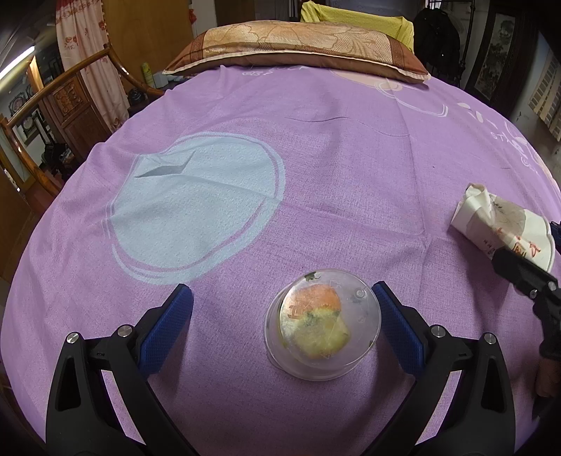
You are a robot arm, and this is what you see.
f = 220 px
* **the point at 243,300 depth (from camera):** 11.0 cm
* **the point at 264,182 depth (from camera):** 15.9 cm
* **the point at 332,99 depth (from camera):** 24.2 cm
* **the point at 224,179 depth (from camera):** 16.2 cm
